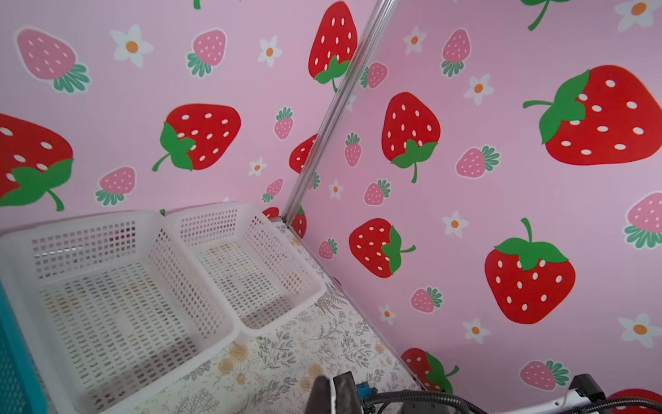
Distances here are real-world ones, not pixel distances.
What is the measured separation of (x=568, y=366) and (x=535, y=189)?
36.5 cm

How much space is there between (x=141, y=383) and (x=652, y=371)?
0.936 metres

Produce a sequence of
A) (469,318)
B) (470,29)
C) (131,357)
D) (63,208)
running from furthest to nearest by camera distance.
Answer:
(469,318) → (470,29) → (63,208) → (131,357)

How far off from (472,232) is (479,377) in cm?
35.3

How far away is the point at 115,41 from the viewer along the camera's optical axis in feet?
1.675

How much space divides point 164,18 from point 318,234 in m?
0.701

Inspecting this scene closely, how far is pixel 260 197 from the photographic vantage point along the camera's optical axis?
984mm

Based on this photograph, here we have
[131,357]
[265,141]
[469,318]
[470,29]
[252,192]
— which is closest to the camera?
[131,357]

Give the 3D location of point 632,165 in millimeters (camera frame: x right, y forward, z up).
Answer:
(550, 543, 71)

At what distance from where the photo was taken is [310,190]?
1.067m

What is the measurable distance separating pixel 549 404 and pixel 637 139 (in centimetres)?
46.0

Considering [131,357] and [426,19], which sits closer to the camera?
[131,357]

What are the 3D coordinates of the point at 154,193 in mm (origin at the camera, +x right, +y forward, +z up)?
(-416, 720, 29)

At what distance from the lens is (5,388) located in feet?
1.303

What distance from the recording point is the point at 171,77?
59.8 centimetres

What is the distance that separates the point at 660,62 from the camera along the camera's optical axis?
0.511 m

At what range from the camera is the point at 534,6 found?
614 mm

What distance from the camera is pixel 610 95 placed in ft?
1.817

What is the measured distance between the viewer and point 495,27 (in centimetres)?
66.2

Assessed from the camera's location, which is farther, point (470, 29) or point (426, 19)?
point (426, 19)

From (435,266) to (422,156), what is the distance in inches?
10.76

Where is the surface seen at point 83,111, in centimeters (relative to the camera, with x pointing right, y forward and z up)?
(-43.0, 53.7, 15.6)
